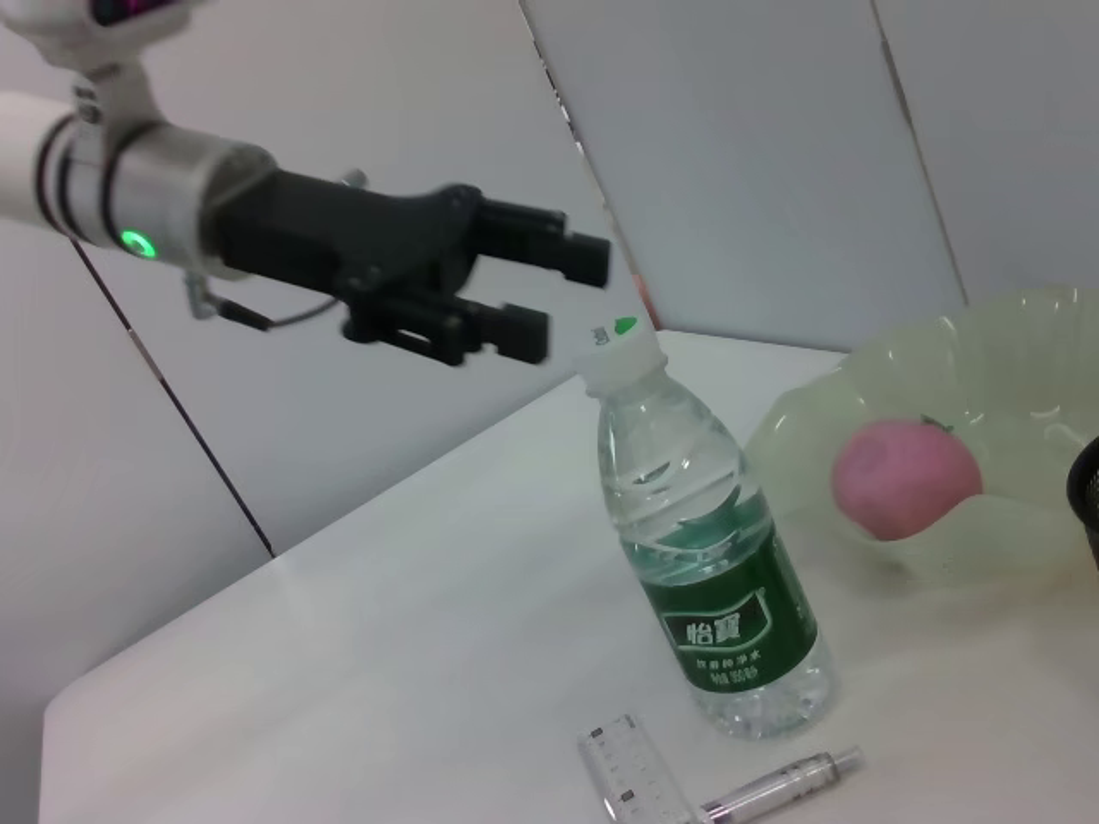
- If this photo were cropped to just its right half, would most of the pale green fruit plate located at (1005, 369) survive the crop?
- yes
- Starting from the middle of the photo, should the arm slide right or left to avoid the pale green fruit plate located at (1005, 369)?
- left
